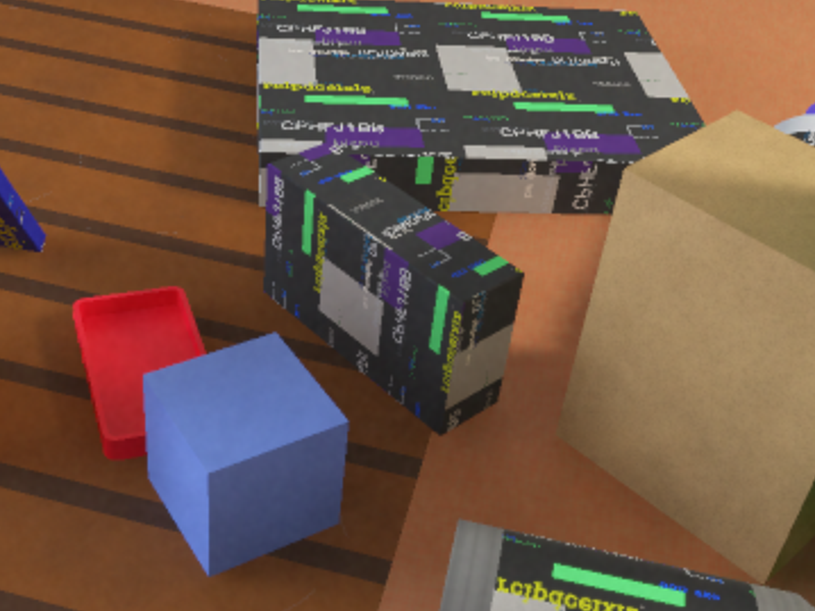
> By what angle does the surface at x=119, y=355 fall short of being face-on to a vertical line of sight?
0 deg
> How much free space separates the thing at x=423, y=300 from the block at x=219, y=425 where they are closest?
5cm
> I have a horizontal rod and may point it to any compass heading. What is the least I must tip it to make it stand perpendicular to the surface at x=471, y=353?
0 deg
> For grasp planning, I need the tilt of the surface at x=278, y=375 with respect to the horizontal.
0 deg
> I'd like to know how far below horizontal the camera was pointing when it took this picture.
38 deg
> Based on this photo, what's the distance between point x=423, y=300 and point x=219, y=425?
10cm
